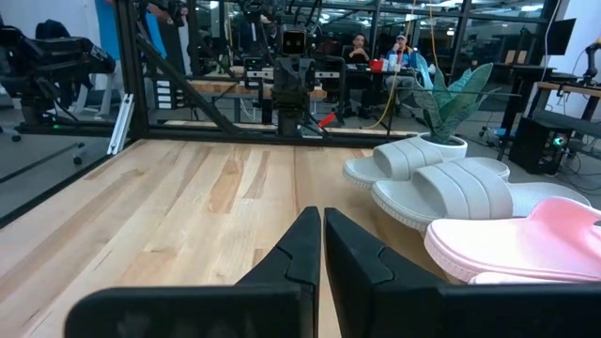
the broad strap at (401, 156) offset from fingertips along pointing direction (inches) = 12.9
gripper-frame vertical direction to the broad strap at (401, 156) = down
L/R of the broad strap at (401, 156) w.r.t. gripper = right
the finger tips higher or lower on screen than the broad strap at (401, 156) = lower
